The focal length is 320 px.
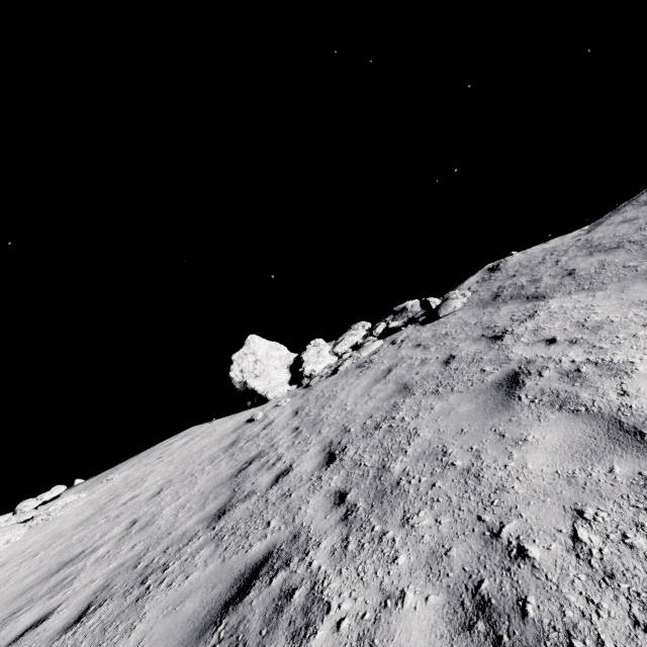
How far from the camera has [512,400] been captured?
4.17m

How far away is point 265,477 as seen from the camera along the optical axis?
20.5 ft

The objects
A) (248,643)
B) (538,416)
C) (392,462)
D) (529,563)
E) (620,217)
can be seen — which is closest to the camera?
(529,563)

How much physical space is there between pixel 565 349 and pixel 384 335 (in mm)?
8813

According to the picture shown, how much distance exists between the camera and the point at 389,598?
2486mm

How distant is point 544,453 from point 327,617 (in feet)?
7.83

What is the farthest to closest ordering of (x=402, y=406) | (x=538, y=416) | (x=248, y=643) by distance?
(x=402, y=406), (x=538, y=416), (x=248, y=643)

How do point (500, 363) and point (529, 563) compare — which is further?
point (500, 363)

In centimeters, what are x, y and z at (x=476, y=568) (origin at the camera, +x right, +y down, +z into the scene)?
(112, 179, 236)

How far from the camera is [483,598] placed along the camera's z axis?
2.14 m

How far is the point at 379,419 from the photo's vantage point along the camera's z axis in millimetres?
6043

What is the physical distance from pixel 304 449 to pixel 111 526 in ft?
17.1

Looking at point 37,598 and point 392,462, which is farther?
point 37,598

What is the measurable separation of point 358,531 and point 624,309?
5.27 metres

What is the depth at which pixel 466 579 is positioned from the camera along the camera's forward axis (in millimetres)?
2326

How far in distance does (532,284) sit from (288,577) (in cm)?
903

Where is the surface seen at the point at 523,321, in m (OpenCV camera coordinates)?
(4.18, -0.03, 6.77)

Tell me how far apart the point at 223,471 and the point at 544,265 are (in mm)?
10626

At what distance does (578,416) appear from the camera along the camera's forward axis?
3305mm

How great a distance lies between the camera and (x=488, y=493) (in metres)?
2.95

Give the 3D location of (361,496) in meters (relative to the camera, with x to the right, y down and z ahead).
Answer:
(0.47, 2.15, 4.00)

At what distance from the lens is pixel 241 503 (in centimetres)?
560
